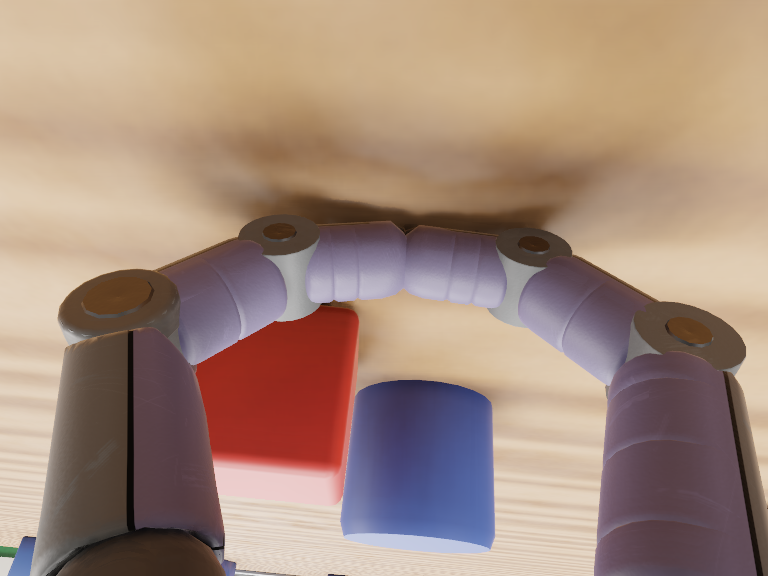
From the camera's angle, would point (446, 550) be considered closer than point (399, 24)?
No

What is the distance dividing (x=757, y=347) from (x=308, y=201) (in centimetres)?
14.1

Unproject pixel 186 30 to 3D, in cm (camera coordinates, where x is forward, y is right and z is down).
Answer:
(8.3, -3.2, -4.1)

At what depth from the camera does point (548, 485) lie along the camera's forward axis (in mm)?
342

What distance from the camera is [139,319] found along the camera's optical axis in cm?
8.5

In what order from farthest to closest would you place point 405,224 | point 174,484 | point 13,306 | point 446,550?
point 446,550 → point 13,306 → point 405,224 → point 174,484

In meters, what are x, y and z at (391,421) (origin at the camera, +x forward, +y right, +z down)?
(0.197, 0.003, 0.051)

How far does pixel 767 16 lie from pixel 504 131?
40mm

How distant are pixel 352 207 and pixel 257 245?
0.02 metres

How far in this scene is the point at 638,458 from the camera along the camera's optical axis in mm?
70

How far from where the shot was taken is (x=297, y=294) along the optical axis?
0.11 metres

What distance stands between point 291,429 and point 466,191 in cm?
7.5

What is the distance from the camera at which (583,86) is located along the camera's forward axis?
3.38 inches

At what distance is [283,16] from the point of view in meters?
0.08

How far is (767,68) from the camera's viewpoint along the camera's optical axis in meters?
0.08

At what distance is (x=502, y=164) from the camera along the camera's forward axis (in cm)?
10.2

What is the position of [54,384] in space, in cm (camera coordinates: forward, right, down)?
(24.8, -15.7, 4.6)

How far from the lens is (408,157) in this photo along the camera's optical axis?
0.10 m

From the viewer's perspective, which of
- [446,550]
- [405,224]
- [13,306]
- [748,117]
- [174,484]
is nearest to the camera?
[174,484]

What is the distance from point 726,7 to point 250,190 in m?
0.09

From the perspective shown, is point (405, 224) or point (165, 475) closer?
point (165, 475)

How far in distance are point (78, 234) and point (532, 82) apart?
0.386ft
